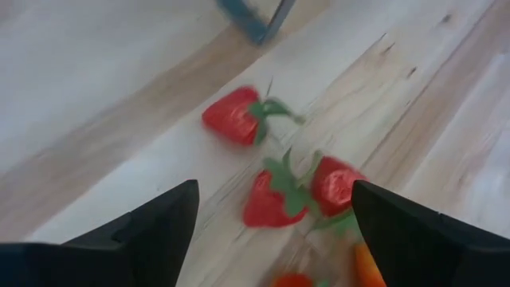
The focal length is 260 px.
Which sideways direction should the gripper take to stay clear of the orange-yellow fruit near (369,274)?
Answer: left
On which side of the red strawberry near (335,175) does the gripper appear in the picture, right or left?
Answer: left
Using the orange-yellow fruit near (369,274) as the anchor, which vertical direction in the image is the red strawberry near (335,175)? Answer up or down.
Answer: up
